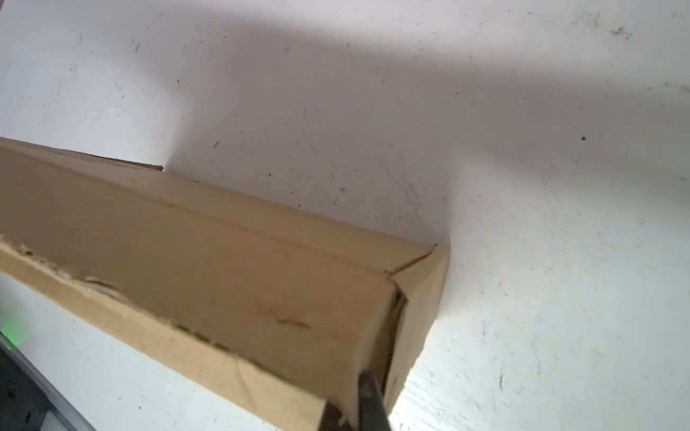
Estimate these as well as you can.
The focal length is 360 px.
nearest pick (pixel (128, 406), pixel (678, 238)):
Pixel (678, 238).
nearest pick (pixel (511, 210), pixel (3, 401)):
Pixel (511, 210).
nearest pick (pixel (480, 378), pixel (124, 429)):
Pixel (480, 378).
camera range to pixel (639, 180):
22.0 centimetres.
distance between pixel (128, 406) and pixel (511, 210):
38.0 centimetres.
